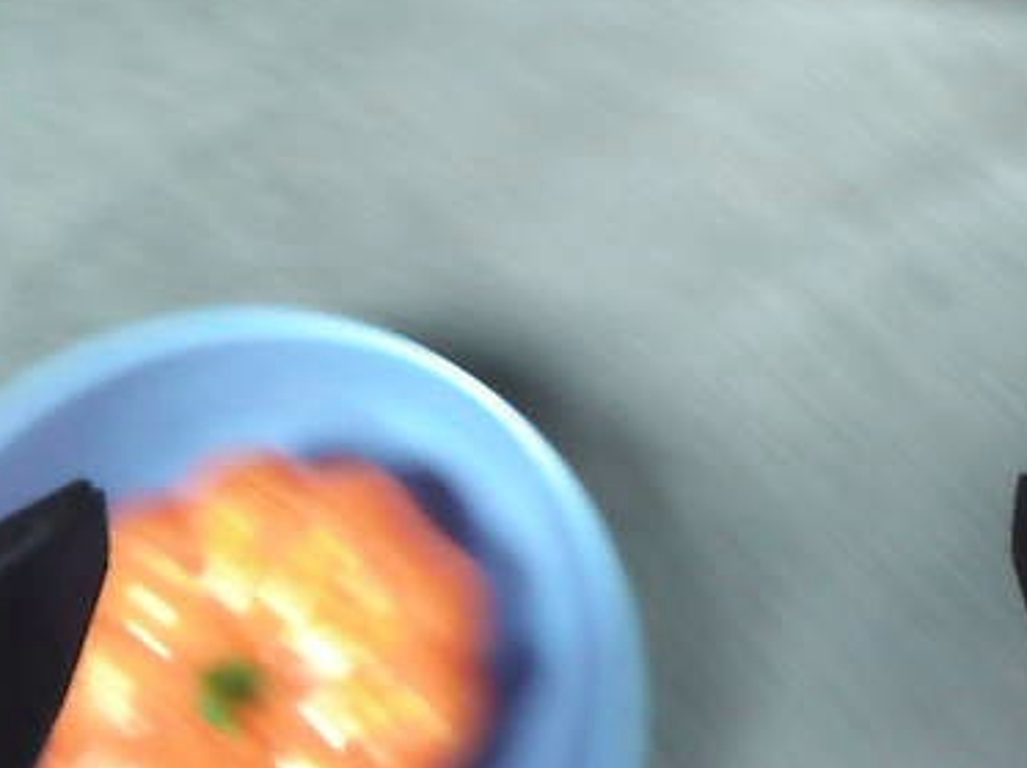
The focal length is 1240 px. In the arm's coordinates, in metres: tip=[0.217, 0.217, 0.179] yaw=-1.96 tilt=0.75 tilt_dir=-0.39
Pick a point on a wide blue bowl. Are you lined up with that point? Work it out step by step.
Wide blue bowl: pixel (163, 395)
Spot straight below the gripper: (562, 609)
Gap right in the image: about -0.079 m
Gap up in the image: about 0.039 m
Image right, in the arm's axes = (cos(yaw), sin(yaw)) = (cos(-1.96), sin(-1.96)) = (-0.379, -0.925)
Image up, in the arm's axes = (-sin(yaw), cos(yaw)) = (0.925, -0.379)
Move = gap right * image right + gap up * image up = -0.079 * (-0.379, -0.925) + 0.039 * (0.925, -0.379) = (0.066, 0.058) m
Target = tip + move = (0.217, 0.217) + (0.066, 0.058) = (0.283, 0.275) m
Distance to move = sqrt(0.066^2 + 0.058^2) = 0.088 m
Lined up (within 0.02 m)? 0.088 >= 0.02, so no
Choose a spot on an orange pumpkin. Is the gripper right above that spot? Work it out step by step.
Orange pumpkin: pixel (279, 703)
Spot straight below the gripper: (562, 609)
Gap right in the image: about -0.048 m
Gap up in the image: about -0.018 m
Image right, in the arm's axes = (cos(yaw), sin(yaw)) = (cos(-1.96), sin(-1.96)) = (-0.379, -0.925)
Image up, in the arm's axes = (-sin(yaw), cos(yaw)) = (0.925, -0.379)
Move = gap right * image right + gap up * image up = -0.048 * (-0.379, -0.925) + (-0.018) * (0.925, -0.379) = (0.002, 0.051) m
Target = tip + move = (0.217, 0.217) + (0.002, 0.051) = (0.219, 0.268) m
Distance to move = sqrt(0.002^2 + 0.051^2) = 0.051 m
Lined up (within 0.02 m)? 0.051 >= 0.02, so no
